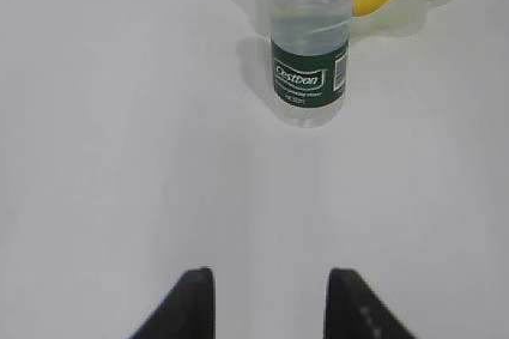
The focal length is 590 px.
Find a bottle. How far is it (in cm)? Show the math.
Location: (311, 7)
Edges: (270, 11), (351, 11)
Size in pixels = 351 - 270 = 81 px
Real size ≈ 5.7 cm
Distance from the camera = focal length * real size / size in pixels = 590 * 5.7 / 81 = 41.5 cm
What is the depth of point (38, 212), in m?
0.432
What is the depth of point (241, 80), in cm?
51.6
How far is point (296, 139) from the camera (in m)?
0.467
